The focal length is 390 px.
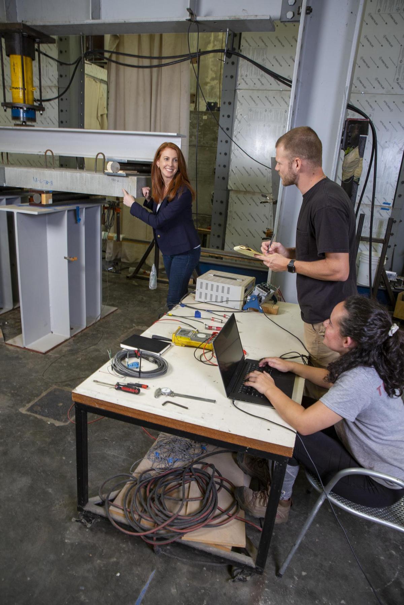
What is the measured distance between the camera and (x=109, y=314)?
3500 mm

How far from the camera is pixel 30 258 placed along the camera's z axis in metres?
2.67

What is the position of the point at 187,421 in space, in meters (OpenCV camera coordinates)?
(-0.04, 0.36, 1.18)

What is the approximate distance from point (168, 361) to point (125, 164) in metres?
1.62

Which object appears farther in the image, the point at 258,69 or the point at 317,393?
the point at 258,69

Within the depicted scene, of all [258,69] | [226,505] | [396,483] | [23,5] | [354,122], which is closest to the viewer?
[396,483]

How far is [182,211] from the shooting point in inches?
94.6

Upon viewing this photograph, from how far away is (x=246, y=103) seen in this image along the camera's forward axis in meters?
4.23

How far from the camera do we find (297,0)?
212cm

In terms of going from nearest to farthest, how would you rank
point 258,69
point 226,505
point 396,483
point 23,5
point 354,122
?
point 396,483
point 226,505
point 354,122
point 23,5
point 258,69

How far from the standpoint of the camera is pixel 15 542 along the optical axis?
4.66 feet

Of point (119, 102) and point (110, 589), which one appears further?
point (119, 102)

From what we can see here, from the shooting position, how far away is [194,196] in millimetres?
2482

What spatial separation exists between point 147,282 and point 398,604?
3.60m

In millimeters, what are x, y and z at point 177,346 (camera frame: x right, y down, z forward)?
(-102, 183, 1620)

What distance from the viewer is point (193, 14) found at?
2270mm

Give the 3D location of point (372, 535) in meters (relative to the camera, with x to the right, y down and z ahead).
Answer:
(0.69, 0.94, 1.57)

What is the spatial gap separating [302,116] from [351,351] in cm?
165

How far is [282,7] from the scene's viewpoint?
218 cm

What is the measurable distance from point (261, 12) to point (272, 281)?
1554mm

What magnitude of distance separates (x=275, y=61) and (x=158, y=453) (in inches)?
162

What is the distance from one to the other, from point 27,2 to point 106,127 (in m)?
2.44

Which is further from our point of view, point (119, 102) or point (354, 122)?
point (119, 102)
